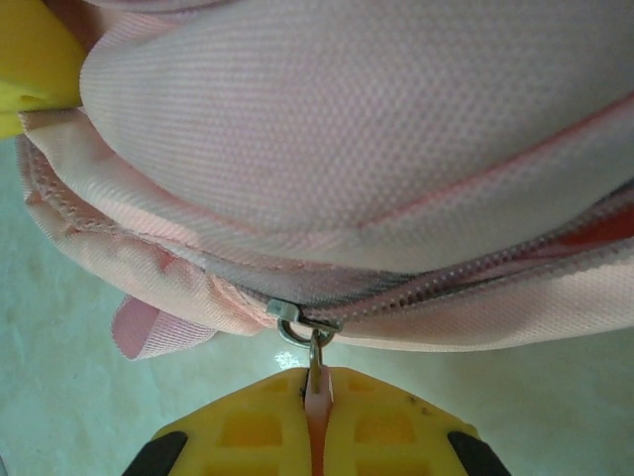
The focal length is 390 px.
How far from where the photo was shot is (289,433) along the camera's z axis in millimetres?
64

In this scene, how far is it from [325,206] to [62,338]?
21.9cm

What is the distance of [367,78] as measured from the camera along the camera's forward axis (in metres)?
0.064

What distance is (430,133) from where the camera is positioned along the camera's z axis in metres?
0.063

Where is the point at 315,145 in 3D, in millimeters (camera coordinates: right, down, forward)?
(-1, -16, 68)

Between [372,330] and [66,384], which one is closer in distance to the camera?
[372,330]

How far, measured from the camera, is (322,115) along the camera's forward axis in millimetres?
67

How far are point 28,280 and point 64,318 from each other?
51 millimetres

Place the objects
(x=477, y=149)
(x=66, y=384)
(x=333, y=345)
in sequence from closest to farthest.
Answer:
(x=477, y=149), (x=333, y=345), (x=66, y=384)

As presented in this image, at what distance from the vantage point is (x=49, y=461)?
210 mm

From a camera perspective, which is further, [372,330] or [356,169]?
[372,330]

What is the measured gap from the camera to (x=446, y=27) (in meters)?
0.061

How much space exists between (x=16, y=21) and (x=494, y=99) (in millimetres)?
111

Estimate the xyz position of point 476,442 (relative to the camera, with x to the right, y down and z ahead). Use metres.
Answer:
(0.025, 0.032, 0.061)

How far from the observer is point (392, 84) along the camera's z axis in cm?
6.3

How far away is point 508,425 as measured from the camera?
0.365 feet

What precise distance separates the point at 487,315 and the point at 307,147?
5.7cm

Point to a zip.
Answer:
[475, 273]
